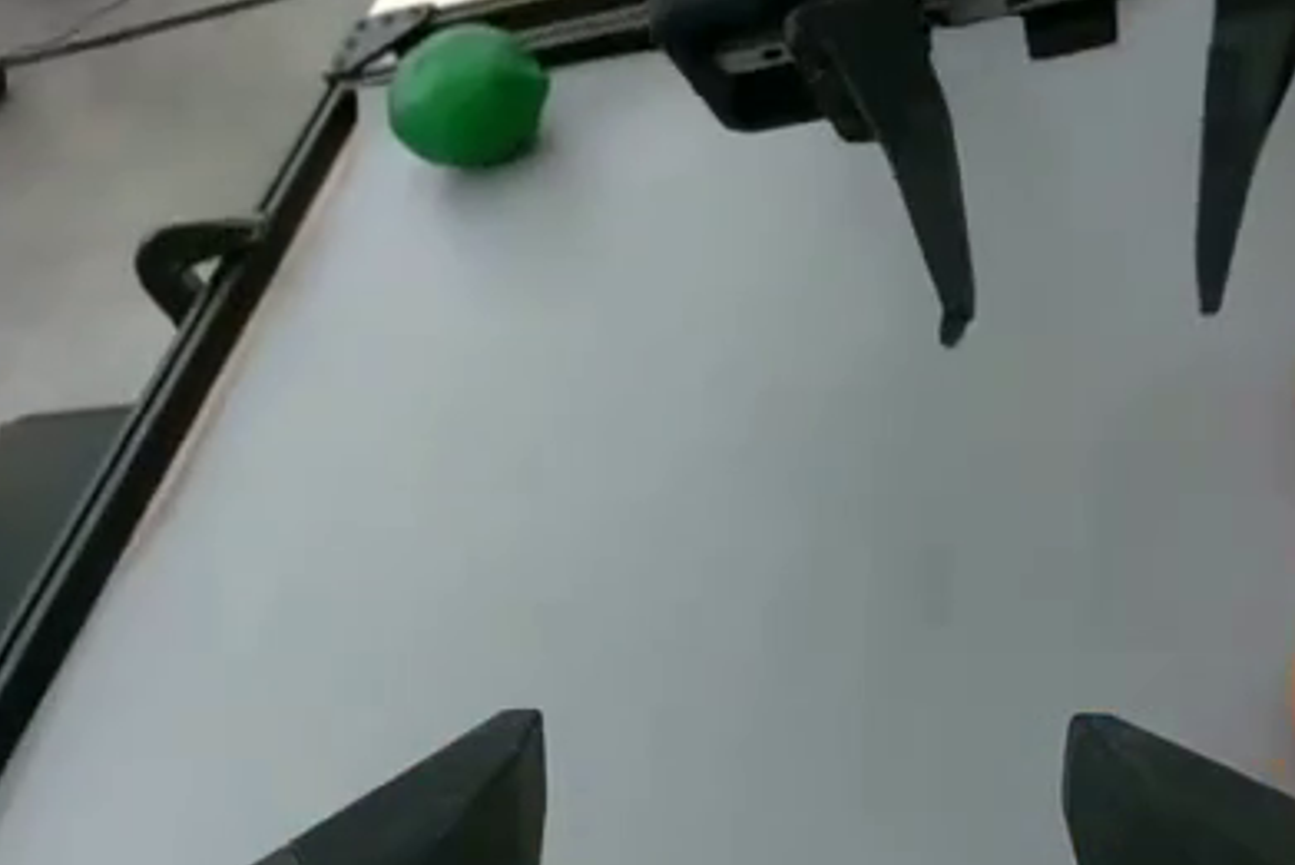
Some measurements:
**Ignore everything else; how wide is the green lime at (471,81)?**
About 8.1 cm

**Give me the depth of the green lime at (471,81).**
About 57.2 cm

